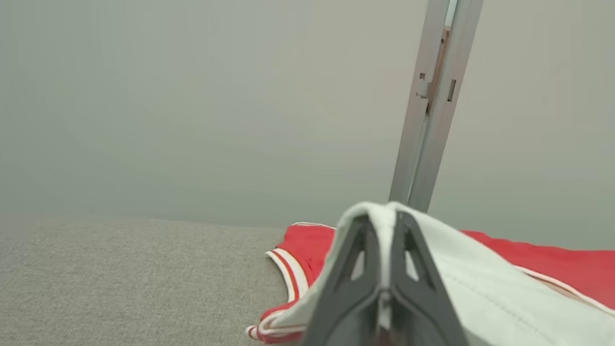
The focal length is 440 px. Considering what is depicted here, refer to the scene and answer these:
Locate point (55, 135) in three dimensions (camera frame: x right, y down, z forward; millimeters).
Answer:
(-381, -56, 715)

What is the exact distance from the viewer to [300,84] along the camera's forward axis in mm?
676

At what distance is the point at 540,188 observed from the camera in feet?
2.39

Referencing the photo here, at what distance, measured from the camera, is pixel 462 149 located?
70.8 centimetres

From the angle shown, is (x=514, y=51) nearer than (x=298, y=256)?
No

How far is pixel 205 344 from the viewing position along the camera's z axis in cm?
27.7

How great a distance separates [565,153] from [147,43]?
693 millimetres

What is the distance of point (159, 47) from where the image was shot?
66.2 centimetres

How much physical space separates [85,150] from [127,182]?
7.6 centimetres

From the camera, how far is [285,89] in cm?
67.8

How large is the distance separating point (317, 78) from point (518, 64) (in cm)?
31.9

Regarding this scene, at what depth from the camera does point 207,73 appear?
0.67 m

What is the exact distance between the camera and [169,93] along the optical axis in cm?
68.6

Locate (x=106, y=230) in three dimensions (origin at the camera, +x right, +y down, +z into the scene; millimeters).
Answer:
(-179, 52, 411)

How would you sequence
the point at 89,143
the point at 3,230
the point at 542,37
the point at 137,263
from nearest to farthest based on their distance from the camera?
the point at 137,263
the point at 3,230
the point at 542,37
the point at 89,143

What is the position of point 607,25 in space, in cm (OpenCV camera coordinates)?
(46.9, -23.6, 62.6)

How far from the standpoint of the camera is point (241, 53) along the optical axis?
0.66 m

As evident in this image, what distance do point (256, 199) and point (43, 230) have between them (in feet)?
1.24

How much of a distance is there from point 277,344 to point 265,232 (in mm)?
164

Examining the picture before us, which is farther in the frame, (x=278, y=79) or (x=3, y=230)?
(x=278, y=79)

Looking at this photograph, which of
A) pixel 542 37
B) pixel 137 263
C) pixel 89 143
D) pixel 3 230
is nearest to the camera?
pixel 137 263

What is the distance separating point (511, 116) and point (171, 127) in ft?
1.79
